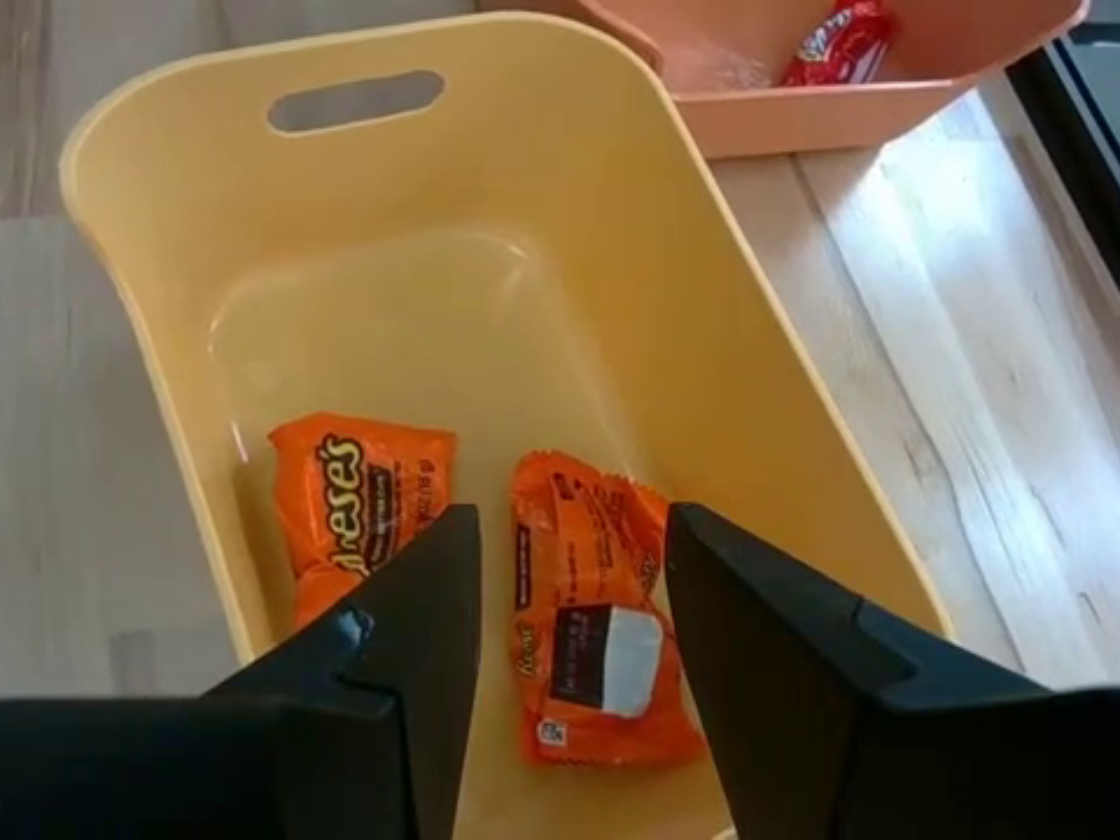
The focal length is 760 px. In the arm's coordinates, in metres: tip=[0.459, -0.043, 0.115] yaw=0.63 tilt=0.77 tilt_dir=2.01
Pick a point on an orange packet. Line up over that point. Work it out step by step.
Orange packet: at (596, 656)
Going straight down, the gripper lands at: (479, 639)
Error right in the image ≈ 0.030 m
Error up in the image ≈ -0.006 m
Image right, in the arm's axes = (cos(yaw), sin(yaw)) = (cos(0.63), sin(0.63)) = (0.808, 0.589)
Image up, in the arm's axes = (-sin(yaw), cos(yaw)) = (-0.589, 0.808)
Move = error right × image right + error up × image up = 0.030 × (0.808, 0.589) + (-0.006) × (-0.589, 0.808) = (0.028, 0.013) m
Target = tip + move = (0.459, -0.043) + (0.028, 0.013) = (0.487, -0.030) m
Distance to move = √(0.028² + 0.013²) = 0.031 m
Lined up before the move (within 0.02 m)? 0.031 ≥ 0.02, so no
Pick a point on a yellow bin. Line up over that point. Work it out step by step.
Yellow bin: at (465, 267)
Going straight down, the gripper lands at: (479, 639)
Error right in the image ≈ -0.008 m
Error up in the image ≈ 0.118 m
Image right, in the arm's axes = (cos(yaw), sin(yaw)) = (cos(0.63), sin(0.63)) = (0.808, 0.589)
Image up, in the arm's axes = (-sin(yaw), cos(yaw)) = (-0.589, 0.808)
Move = error right × image right + error up × image up = -0.008 × (0.808, 0.589) + 0.118 × (-0.589, 0.808) = (-0.076, 0.091) m
Target = tip + move = (0.459, -0.043) + (-0.076, 0.091) = (0.383, 0.048) m
Distance to move = √((-0.076)² + 0.091²) = 0.119 m
Lined up before the move (within 0.02 m)? 0.119 ≥ 0.02, so no
